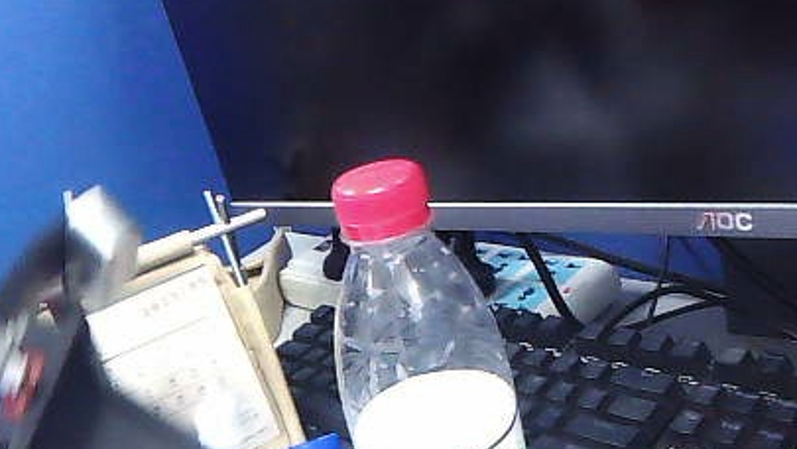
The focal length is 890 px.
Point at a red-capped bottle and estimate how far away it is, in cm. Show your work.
Pixel: (422, 361)
Edge pixels: (352, 434), (515, 395)
Span in pixels = √((515 - 352)² + (434 - 395)²) = 168 px
Actual span ≈ 6.1 cm
Depth = focal length · actual span / span in pixels = 890 · 6.1 / 168 = 32.3 cm
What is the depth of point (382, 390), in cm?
30.8
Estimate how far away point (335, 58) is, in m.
0.474
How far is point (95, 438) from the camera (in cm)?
33.0
